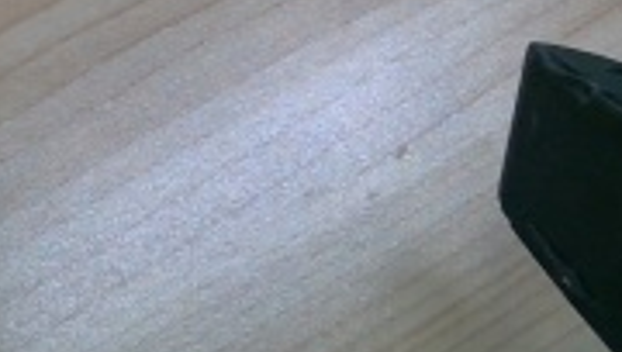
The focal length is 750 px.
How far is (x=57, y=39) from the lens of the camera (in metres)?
0.122

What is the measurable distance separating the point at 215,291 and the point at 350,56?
0.048 meters

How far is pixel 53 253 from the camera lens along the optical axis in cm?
10.8

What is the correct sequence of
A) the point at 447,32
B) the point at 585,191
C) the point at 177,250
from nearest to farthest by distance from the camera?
the point at 585,191
the point at 177,250
the point at 447,32

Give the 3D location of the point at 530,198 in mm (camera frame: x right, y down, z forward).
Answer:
(27, 2, 103)

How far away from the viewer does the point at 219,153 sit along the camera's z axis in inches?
4.75

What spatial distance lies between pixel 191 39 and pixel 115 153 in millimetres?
25

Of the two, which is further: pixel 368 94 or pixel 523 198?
pixel 368 94

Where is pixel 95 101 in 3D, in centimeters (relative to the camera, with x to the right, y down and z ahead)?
(-3.5, -1.2, 11.9)

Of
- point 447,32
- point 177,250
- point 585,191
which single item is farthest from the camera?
point 447,32

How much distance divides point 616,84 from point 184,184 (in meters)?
0.061

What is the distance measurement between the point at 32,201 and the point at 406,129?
62 mm

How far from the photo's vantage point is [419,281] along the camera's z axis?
0.393ft

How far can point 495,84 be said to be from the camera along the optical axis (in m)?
0.138

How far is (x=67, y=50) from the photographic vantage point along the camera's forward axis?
122 mm

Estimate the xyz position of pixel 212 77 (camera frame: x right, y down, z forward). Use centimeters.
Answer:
(-1.7, -1.7, 12.6)

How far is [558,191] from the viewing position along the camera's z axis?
0.320 ft

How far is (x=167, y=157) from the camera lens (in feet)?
0.389

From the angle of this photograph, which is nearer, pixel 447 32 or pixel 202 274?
pixel 202 274

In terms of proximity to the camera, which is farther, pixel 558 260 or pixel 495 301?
pixel 495 301

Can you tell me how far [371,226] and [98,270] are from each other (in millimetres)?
42

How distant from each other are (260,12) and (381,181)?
37 mm

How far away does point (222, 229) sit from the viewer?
116mm
